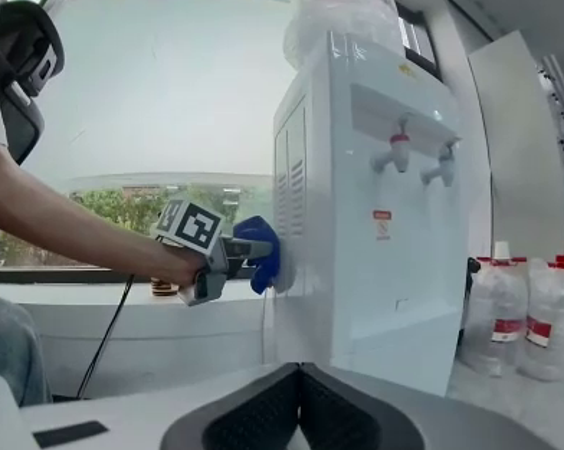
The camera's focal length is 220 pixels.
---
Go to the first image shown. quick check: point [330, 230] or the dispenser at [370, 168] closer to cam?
Point [330, 230].
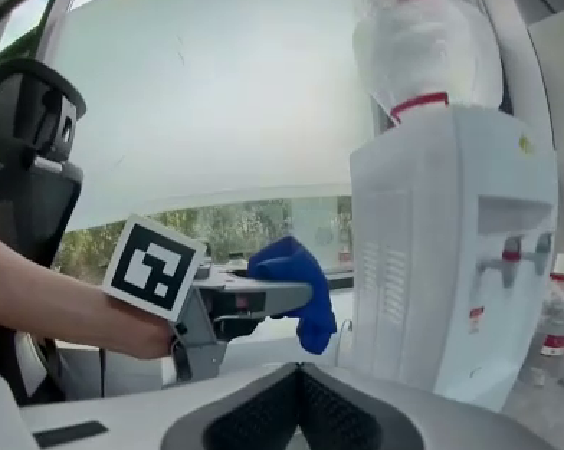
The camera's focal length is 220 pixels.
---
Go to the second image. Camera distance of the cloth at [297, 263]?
Approx. 24.3cm.
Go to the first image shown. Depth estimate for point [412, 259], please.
Approx. 29.2cm.
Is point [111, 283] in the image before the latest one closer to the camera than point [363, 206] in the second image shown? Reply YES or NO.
NO.
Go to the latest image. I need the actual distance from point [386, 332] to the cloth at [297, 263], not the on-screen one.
Approx. 23.3cm.
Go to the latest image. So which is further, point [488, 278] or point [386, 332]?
Point [386, 332].
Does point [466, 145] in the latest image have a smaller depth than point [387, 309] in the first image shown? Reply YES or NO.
YES.
